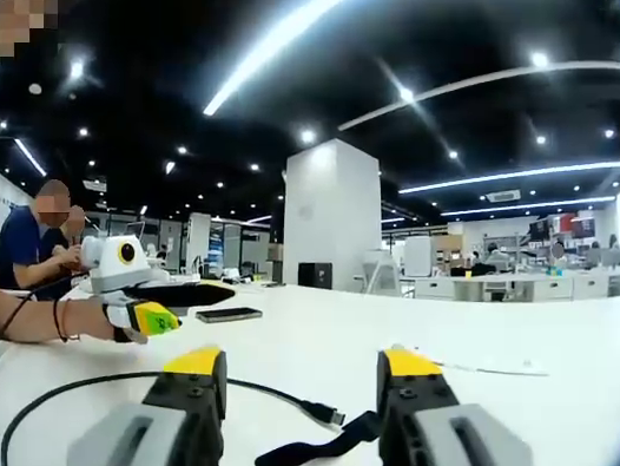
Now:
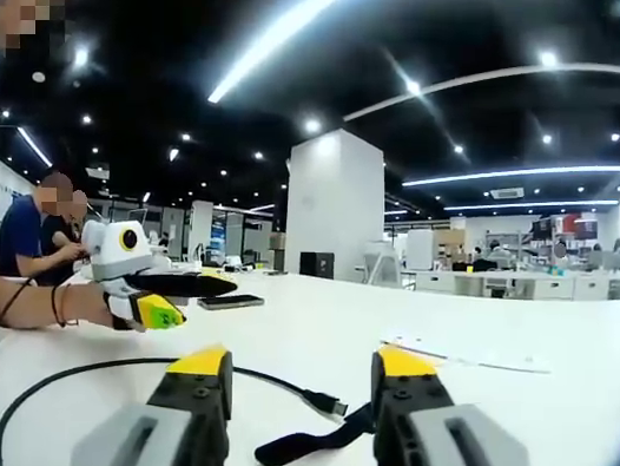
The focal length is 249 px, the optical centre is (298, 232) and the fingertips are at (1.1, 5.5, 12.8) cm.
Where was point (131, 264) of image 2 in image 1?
[129, 277]
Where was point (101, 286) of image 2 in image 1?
[101, 298]
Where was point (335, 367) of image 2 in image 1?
[334, 375]
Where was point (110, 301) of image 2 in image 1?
[108, 311]
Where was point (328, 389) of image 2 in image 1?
[325, 399]
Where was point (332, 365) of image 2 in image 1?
[332, 373]
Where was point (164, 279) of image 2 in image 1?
[162, 290]
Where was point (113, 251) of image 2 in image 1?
[112, 265]
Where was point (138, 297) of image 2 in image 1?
[135, 305]
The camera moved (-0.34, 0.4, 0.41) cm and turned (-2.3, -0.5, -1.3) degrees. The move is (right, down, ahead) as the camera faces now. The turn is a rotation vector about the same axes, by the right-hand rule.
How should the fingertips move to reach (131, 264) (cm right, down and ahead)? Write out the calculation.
Same point in image 1: (129, 277)
Lens distortion: too large to triangulate
Depth by eye: about 24.3 cm
Right of the camera: about -19.6 cm
Down from the camera: about 3.8 cm
From the fingertips = (right, down, depth) - fingertips = (-19.6, 3.8, 24.3) - (1.1, 5.5, 12.8) = (-20.7, -1.7, 11.5) cm
Between the fingers? no
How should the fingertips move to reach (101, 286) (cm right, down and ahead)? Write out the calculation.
Same point in image 1: (101, 298)
Lens distortion: too large to triangulate
Depth by eye: about 21.1 cm
Right of the camera: about -22.1 cm
Down from the camera: about 6.0 cm
From the fingertips = (right, down, depth) - fingertips = (-22.1, 6.0, 21.1) - (1.1, 5.5, 12.8) = (-23.2, 0.5, 8.3) cm
Between the fingers? no
